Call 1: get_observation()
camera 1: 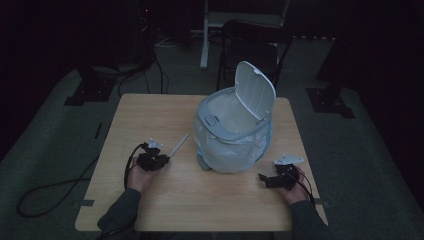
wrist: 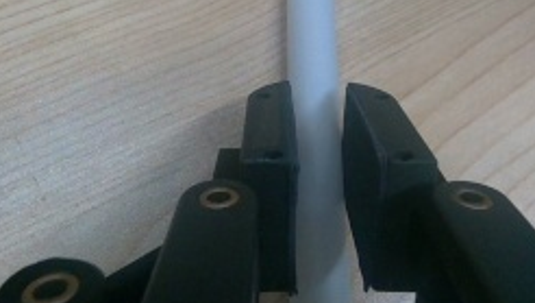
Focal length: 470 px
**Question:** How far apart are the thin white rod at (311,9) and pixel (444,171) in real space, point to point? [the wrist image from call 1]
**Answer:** It comes to 51 mm.

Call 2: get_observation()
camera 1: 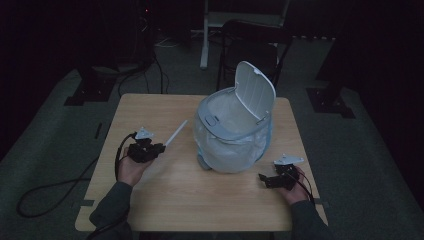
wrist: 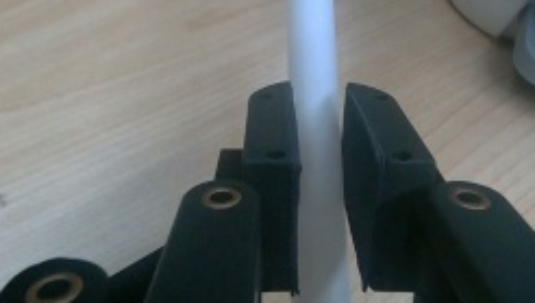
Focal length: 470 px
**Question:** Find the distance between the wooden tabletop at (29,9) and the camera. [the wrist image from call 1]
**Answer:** Roughly 119 mm.

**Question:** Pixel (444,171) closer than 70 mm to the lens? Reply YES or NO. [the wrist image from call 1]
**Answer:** NO.

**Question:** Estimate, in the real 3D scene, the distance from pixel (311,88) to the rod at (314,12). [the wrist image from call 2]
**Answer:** It comes to 21 mm.

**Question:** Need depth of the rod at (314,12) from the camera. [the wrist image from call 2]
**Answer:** Looks like 114 mm.

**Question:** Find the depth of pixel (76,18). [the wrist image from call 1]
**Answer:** Looks like 119 mm.

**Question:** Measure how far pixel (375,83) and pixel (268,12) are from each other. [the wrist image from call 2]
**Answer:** approx 60 mm

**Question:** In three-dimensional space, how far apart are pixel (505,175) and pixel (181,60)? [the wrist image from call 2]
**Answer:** Estimated: 145 mm.

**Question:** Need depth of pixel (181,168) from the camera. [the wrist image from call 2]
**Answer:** About 182 mm.

